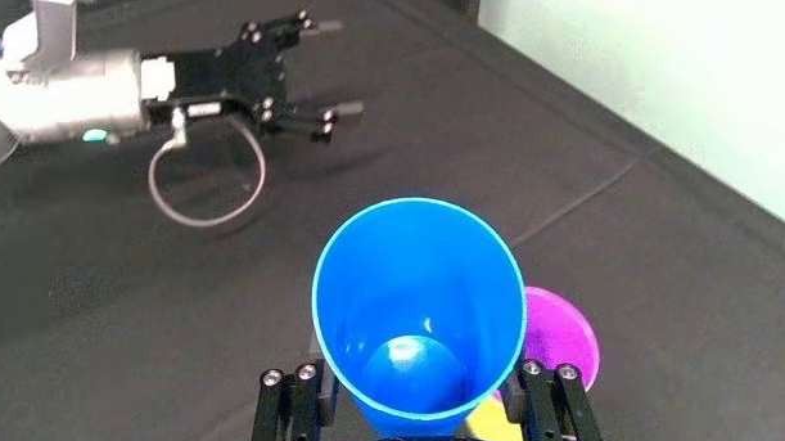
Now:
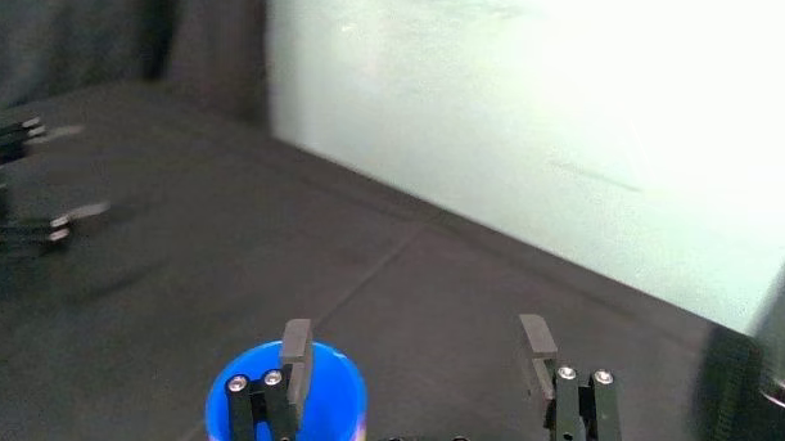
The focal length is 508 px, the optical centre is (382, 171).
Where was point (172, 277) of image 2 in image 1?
[393, 166]
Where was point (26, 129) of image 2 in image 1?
[301, 20]
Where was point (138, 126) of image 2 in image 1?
[359, 3]
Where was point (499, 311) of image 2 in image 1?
[709, 272]
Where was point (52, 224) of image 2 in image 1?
[323, 117]
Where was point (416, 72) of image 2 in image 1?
out of view
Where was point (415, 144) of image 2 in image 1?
[630, 54]
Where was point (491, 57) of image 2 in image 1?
out of view
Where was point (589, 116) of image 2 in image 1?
out of view
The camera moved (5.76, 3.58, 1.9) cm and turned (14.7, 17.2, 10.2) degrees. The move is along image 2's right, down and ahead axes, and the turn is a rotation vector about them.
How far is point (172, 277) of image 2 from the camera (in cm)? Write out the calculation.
In image 1: (393, 166)
Lens distortion: small
Corrected for the turn = (393, 166) rotated by (-14.7, -17.2, -10.2) degrees = (246, 314)
Shift in x = 246 - 172 = 74 px
Pixels from centre = 246 - 382 = -136 px
Depth = (focal length * move right - pixels from centre * move ahead) / shift = (508 * 5.76 - (-136) * 1.9) / 74 = (2926.08 - (-258.4)) / 74 = 3184.48 / 74 = 43.0 cm
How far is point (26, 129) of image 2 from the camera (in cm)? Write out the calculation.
In image 1: (301, 20)
Lens distortion: small
Corrected for the turn = (301, 20) rotated by (-14.7, -17.2, -10.2) degrees = (122, 178)
Shift in x = 122 - 26 = 96 px
Pixels from centre = 122 - 382 = -260 px
Depth = (focal length * move right - pixels from centre * move ahead) / shift = (508 * 5.76 - (-260) * 1.9) / 96 = (2926.08 - (-494)) / 96 = 3420.08 / 96 = 35.6 cm
